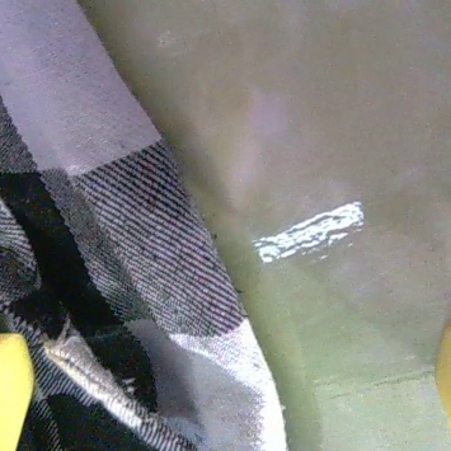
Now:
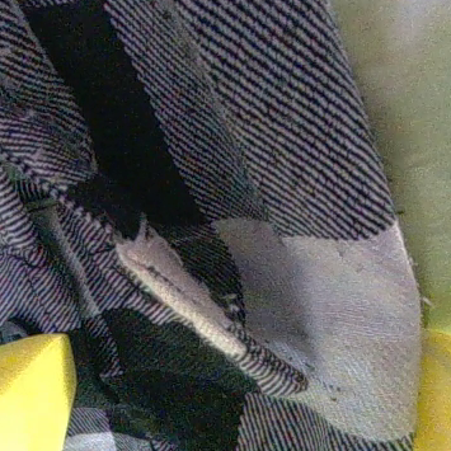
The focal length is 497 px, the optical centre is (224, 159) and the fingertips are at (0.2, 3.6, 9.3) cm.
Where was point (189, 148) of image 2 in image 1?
[100, 270]
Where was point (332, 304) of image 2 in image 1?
[208, 384]
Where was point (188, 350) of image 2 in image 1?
[109, 428]
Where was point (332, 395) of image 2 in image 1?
out of view
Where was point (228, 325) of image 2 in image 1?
[126, 403]
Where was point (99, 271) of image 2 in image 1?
[41, 363]
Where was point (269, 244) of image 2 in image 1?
[160, 339]
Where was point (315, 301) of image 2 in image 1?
[196, 382]
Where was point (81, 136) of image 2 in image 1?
[28, 260]
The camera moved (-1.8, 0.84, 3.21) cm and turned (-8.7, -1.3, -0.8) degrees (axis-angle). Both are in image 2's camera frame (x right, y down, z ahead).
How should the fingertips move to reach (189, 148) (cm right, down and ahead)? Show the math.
Same point in image 1: (100, 270)
Lens distortion: small
Without the rotation = (100, 270) rotated by (8.7, 1.3, 0.8) degrees = (113, 191)
Parallax in x = 113 − 189 = -76 px
Pixels from centre = 113 − 224 = -111 px
Depth = (focal length × move right − pixels from centre × move ahead) ÷ parallax = (497 × (-1.8) − (-111) × 3.21) ÷ (-76) = (-894.6 − (-356.31)) ÷ (-76) = -538.29 ÷ (-76) = 7.1 cm
Right of the camera = (x − centre x) × depth ÷ focal length = (189 − 224) × 7.1 ÷ 497 = -0.5 cm
Down from the camera = (y − centre y) × depth ÷ focal length = (148 − 159) × 7.1 ÷ 497 = -0.2 cm
From the fingertips = (right, down, depth) − fingertips = (-0.5, -0.2, 7.1) − (0.2, 3.6, 9.3) = (-0.7, -3.8, -2.2) cm
If I closed now, would that point be between the fingertips? no
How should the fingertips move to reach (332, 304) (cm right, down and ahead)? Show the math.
Same point in image 1: (208, 384)
Lens distortion: small
Without the rotation = (208, 384) rotated by (8.7, 1.3, 0.8) degrees = (217, 298)
Parallax in x = 217 − 332 = -115 px
Pixels from centre = 217 − 224 = -7 px
Depth = (focal length × move right − pixels from centre × move ahead) ÷ parallax = (497 × (-1.8) − (-7) × 3.21) ÷ (-115) = (-894.6 − (-22.47)) ÷ (-115) = -872.13 ÷ (-115) = 7.6 cm
Right of the camera = (x − centre x) × depth ÷ focal length = (332 − 224) × 7.6 ÷ 497 = 1.7 cm
Down from the camera = (y − centre y) × depth ÷ focal length = (304 − 159) × 7.6 ÷ 497 = 2.2 cm
From the fingertips = (right, down, depth) − fingertips = (1.7, 2.2, 7.6) − (0.2, 3.6, 9.3) = (1.5, -1.4, -1.7) cm
If I closed now, would that point be between the fingertips? no
